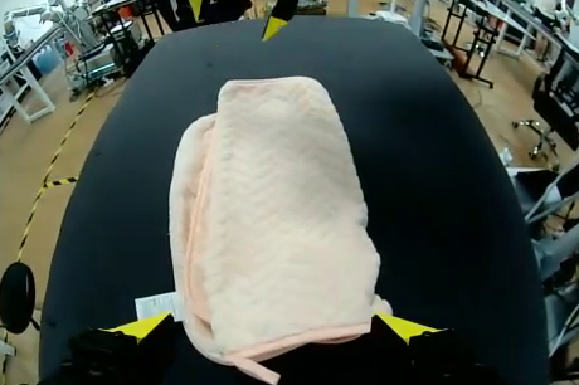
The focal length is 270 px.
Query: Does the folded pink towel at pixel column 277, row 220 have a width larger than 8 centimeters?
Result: Yes
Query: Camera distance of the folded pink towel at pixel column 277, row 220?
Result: About 24.3 centimeters from the camera.
